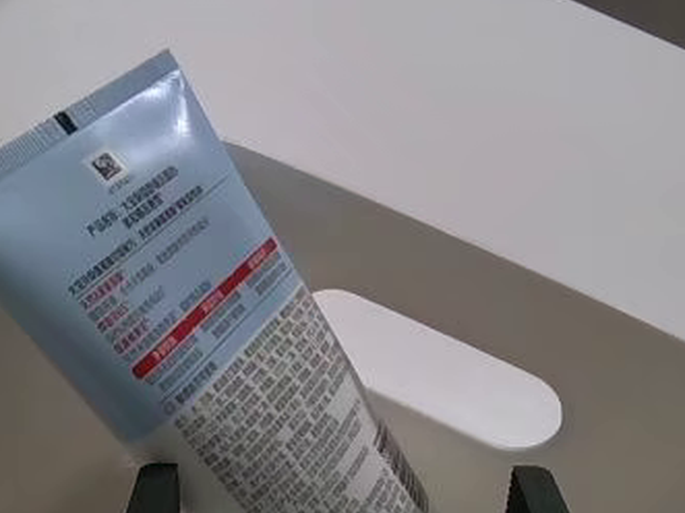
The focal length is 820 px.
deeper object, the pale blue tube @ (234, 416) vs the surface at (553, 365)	The surface at (553, 365)
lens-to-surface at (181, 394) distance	159 millimeters
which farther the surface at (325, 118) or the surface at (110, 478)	The surface at (325, 118)
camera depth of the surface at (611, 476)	256 millimeters
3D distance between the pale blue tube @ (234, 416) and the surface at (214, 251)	34 millimeters
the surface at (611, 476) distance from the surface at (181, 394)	157 millimeters
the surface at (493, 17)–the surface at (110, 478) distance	491 millimeters
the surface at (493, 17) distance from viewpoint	630 millimeters
